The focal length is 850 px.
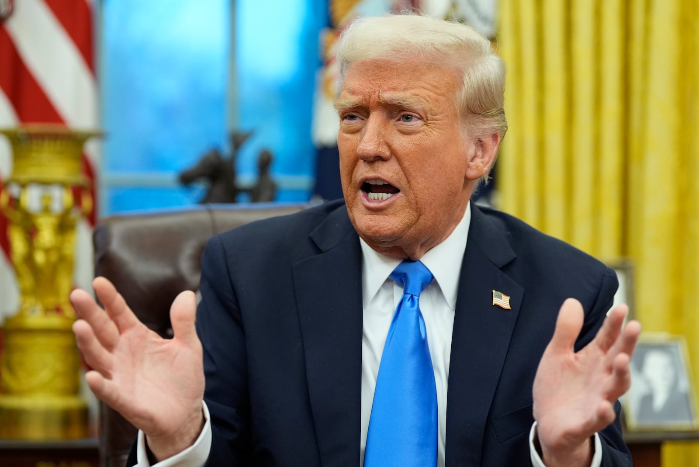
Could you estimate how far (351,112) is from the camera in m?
1.72

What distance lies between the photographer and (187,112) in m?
3.75

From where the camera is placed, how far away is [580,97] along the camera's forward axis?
3359 millimetres

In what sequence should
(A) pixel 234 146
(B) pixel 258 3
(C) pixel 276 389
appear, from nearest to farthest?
(C) pixel 276 389 → (A) pixel 234 146 → (B) pixel 258 3

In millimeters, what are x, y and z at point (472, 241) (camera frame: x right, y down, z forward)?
(262, 17, 1811)

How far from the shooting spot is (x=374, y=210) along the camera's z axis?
1.66m

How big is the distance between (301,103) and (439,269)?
2.19m

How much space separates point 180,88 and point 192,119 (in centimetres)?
14

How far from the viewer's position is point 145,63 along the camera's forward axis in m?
3.69

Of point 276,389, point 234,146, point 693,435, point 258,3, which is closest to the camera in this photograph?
point 276,389

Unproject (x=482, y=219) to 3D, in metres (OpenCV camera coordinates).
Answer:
(0.29, -0.03, 1.87)

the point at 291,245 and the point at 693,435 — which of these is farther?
the point at 693,435

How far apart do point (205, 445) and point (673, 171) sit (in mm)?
2489

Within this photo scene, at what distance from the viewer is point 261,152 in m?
3.25

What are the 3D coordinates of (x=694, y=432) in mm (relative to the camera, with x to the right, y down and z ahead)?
(1046, 603, 2578)

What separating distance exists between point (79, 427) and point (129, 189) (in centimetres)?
134

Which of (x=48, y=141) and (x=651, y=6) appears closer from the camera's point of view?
(x=48, y=141)

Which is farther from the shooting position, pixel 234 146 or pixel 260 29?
pixel 260 29

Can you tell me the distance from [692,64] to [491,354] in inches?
85.0

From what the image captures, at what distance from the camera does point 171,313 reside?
1.32 meters

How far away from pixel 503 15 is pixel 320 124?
2.77 feet

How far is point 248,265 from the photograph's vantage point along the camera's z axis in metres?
1.77

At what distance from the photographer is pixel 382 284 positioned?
1756mm
